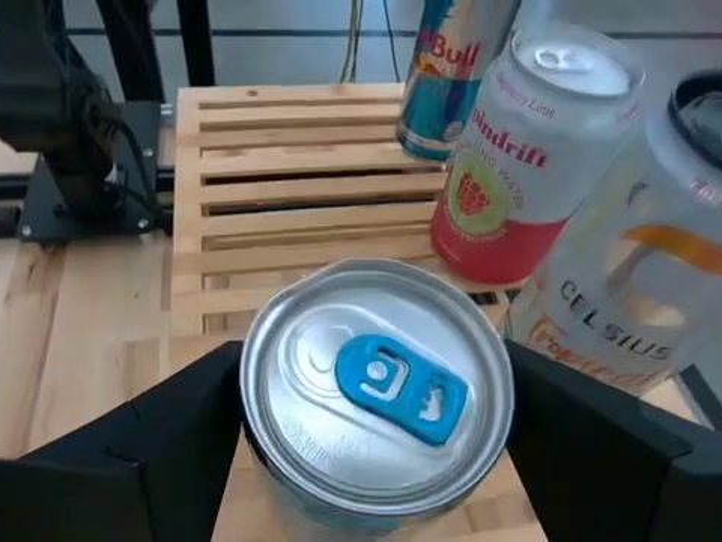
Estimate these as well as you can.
quick check: the raspberry-lime can at (555, 115) left or right of the tool tip
Tell me briefly. Answer: Looks like right.
For the tool to point directly at the white can at (679, 261), does it move up or down in the camera picture? Tell me briefly. Answer: Up.
So is the white can at (679, 261) left of the fingers, or right of them? Tell me briefly. Answer: Right.
What vertical correction in the tool frame aligns the tool tip with the raspberry-lime can at (555, 115)? Tell me briefly. Answer: Jog 0.047 m up.
0.044 m forward along the gripper axis — would that still leave it short of the raspberry-lime can at (555, 115)? Return a boolean. Answer: true
